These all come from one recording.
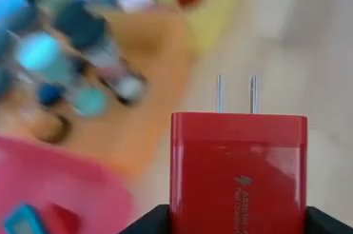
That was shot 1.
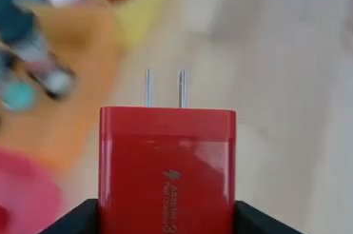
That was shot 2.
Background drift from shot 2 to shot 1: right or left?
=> right
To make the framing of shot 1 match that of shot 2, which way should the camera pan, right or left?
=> right
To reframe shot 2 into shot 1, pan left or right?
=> left
